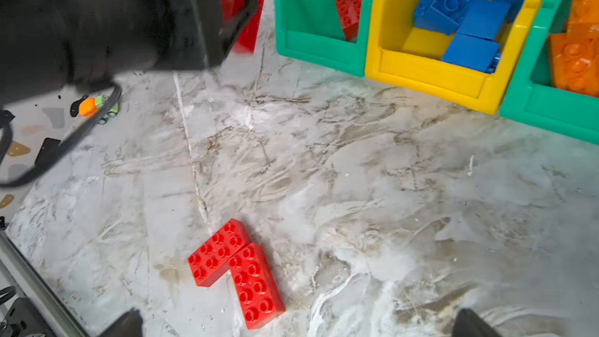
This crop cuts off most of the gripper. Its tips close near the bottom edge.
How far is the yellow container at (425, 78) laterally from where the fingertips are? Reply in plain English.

It comes to 0.111m to the right.

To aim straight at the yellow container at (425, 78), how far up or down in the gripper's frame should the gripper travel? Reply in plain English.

Moving 0.015m up aligns it.

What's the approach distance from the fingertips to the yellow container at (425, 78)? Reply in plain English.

0.214m along the approach axis.

